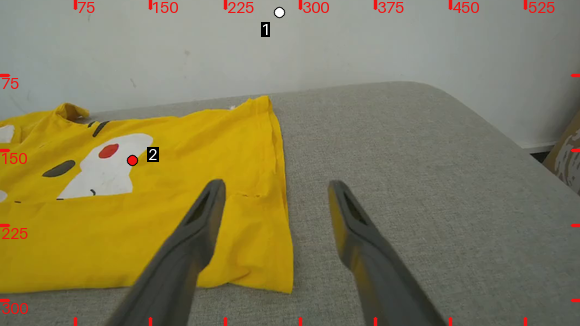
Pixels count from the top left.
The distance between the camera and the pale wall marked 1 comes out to 47.7 cm.
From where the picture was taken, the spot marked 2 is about 27.9 cm away.
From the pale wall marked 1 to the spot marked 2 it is 36.6 cm.
